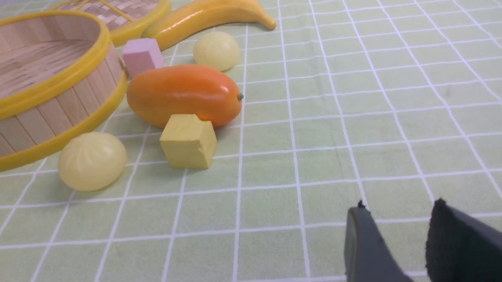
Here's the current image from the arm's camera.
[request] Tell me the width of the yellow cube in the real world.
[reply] around 51 mm
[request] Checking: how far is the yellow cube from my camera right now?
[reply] around 293 mm
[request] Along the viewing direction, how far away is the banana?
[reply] around 488 mm
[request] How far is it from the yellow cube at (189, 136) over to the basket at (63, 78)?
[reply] around 136 mm
